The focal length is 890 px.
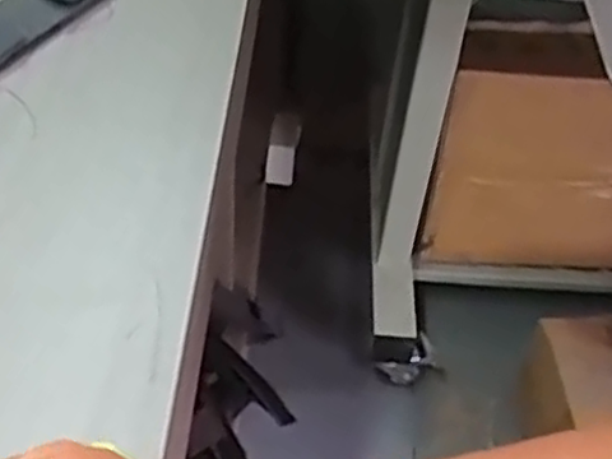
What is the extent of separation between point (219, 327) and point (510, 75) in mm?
487

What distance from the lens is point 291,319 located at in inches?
52.63

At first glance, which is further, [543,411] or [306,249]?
[306,249]

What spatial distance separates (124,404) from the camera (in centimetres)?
46.7

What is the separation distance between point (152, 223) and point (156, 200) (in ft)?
0.060

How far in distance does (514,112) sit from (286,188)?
16.14 inches

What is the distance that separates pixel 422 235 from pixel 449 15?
0.391m

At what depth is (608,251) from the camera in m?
1.310

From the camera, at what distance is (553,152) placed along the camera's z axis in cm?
120.5

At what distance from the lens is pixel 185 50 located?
2.159ft

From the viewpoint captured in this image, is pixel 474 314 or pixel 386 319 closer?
pixel 386 319

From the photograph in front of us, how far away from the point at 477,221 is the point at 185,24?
72.2 cm

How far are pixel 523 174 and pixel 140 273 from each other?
835 millimetres

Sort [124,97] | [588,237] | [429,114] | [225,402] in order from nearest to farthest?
[124,97]
[225,402]
[429,114]
[588,237]

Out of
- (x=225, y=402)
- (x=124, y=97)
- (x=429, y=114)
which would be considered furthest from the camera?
(x=429, y=114)

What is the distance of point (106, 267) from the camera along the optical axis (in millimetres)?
515

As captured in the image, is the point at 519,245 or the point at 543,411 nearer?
the point at 543,411

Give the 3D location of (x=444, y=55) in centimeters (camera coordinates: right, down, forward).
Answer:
(16.9, -21.1, 108.9)

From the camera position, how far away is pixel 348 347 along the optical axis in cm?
136.8

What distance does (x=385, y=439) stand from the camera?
50.25 inches

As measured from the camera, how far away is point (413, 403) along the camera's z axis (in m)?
1.318

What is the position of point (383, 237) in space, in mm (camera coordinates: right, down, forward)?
(112, 12, 1283)

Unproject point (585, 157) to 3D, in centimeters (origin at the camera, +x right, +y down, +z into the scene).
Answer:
(38.0, -9.8, 120.3)
